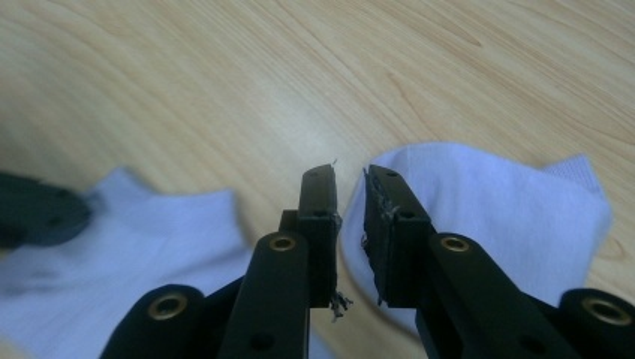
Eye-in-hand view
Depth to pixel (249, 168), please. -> 15.6 cm
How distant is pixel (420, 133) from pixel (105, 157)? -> 15.5 cm
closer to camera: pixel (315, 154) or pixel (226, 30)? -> Pixel (315, 154)
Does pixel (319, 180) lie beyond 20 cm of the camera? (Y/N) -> N
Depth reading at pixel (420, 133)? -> 16.6 cm
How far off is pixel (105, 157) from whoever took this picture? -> 15.5 cm
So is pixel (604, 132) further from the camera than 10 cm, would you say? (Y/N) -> Y
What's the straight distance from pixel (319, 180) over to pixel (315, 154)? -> 6.6 cm
